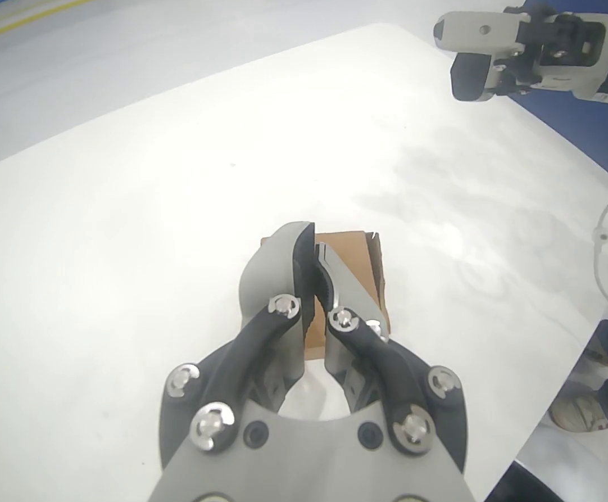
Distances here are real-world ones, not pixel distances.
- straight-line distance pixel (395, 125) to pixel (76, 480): 20.6 in
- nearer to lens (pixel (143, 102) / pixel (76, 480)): pixel (76, 480)
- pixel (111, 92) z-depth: 57.7 in
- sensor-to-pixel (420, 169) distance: 13.9 in
